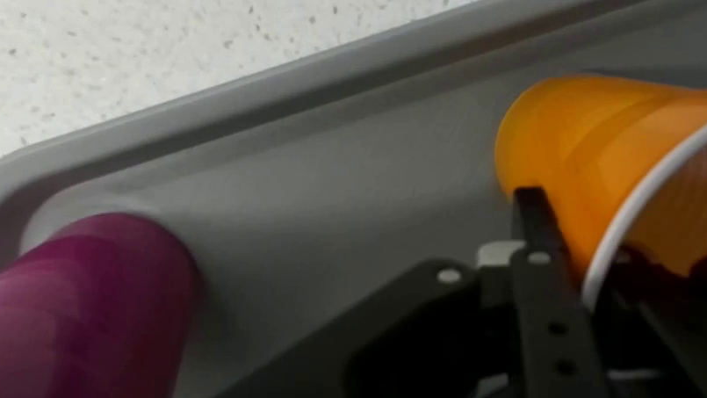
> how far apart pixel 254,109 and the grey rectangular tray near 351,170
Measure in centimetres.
I get 4.3 cm.
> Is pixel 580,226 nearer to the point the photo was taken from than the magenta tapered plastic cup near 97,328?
yes
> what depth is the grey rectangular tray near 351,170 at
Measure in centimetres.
I'd estimate 24.4 cm.
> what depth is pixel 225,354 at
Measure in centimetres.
27.8 cm from the camera.
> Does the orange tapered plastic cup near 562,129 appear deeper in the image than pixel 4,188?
no
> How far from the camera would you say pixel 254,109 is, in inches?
The camera is 9.0 in from pixel 254,109.
